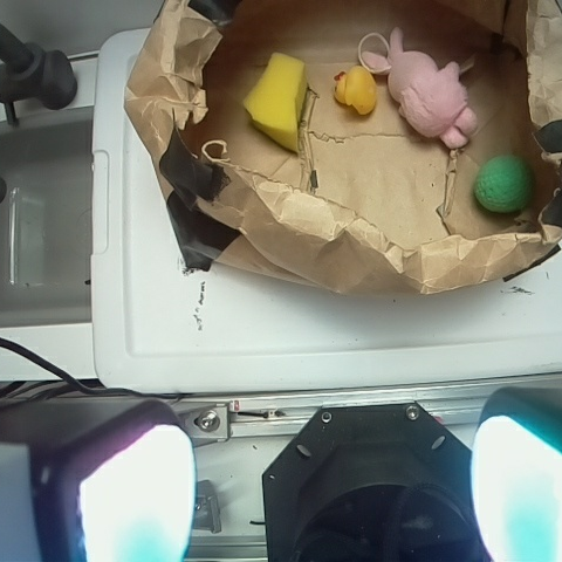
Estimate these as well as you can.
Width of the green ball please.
1.6 inches
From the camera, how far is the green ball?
10.4 inches
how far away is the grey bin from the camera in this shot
12.2 inches
